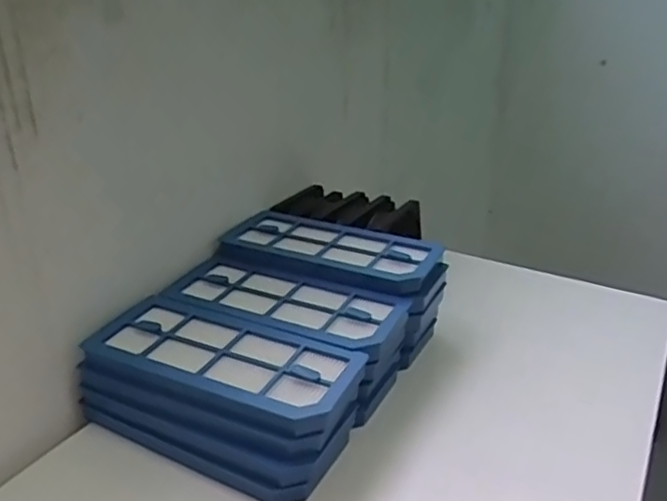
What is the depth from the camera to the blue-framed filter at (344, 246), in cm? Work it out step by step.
Edge pixels: (227, 231), (430, 273)
Physical span parallel to the image plane ≈ 20.5 cm
Apparent span = sqrt((430 - 227)^2 + (273 - 231)^2) = 207 px
Focal length ≈ 610 px
Depth = focal length * physical span / apparent span = 610 * 20.5 / 207 = 60.4 cm
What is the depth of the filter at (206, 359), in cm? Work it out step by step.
Edge pixels: (99, 329), (354, 400)
Physical span parallel to the image plane ≈ 20.5 cm
Apparent span = sqrt((354 - 99)^2 + (400 - 329)^2) = 265 px
Depth = focal length * physical span / apparent span = 610 * 20.5 / 265 = 47.2 cm
